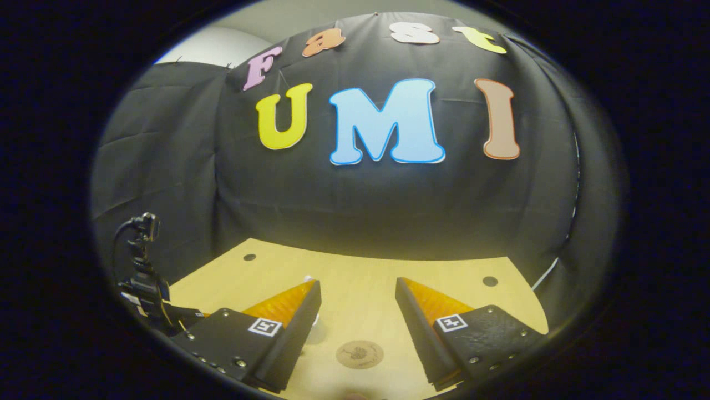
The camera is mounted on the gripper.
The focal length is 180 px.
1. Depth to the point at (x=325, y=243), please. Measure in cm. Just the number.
66.3
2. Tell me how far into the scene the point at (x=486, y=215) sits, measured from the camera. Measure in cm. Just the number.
44.7
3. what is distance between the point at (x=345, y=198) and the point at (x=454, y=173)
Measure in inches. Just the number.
13.9
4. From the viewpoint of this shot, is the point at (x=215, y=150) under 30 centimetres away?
no
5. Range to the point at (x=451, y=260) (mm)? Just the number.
523
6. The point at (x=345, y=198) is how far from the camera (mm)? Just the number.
589
